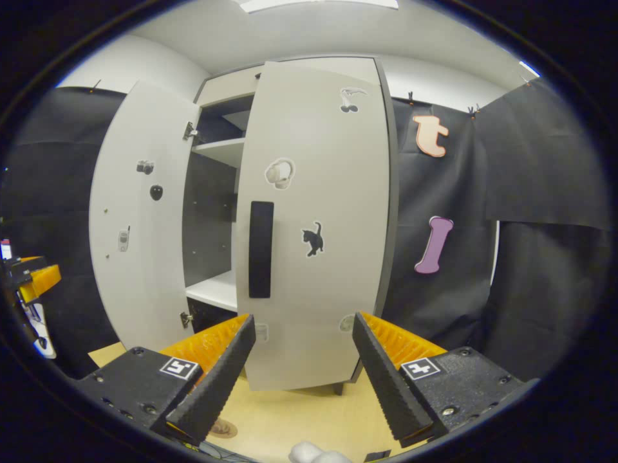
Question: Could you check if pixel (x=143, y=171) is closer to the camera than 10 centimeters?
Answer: no

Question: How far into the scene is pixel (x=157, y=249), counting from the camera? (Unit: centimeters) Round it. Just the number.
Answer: 38

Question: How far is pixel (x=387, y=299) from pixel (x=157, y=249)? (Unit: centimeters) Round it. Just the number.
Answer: 90

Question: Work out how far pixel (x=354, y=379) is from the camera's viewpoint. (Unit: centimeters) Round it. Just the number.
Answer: 37

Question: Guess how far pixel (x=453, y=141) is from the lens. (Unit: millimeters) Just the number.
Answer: 738

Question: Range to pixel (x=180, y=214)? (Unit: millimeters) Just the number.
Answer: 447

